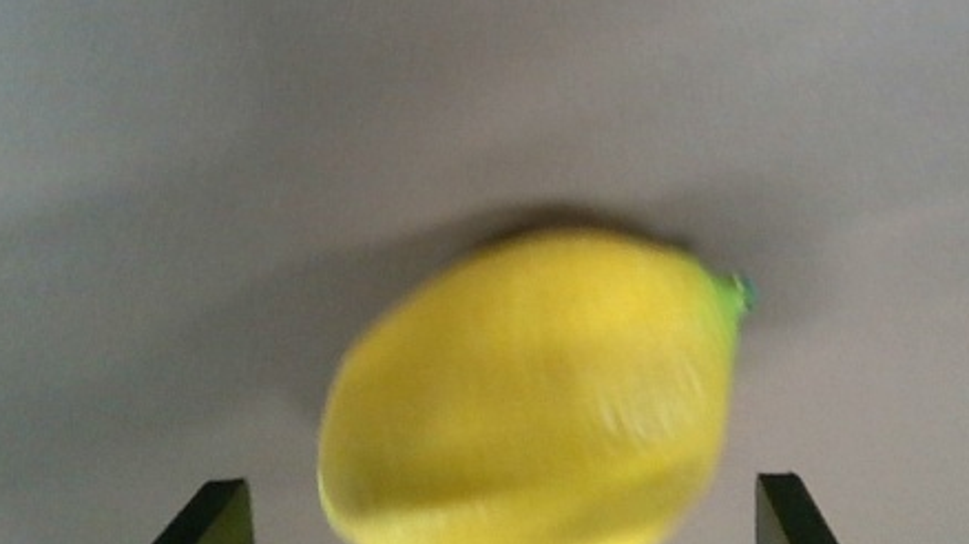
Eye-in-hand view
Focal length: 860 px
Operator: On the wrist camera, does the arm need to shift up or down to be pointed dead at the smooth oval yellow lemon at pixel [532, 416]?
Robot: up
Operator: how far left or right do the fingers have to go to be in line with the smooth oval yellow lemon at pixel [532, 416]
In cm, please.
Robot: 0.6 right
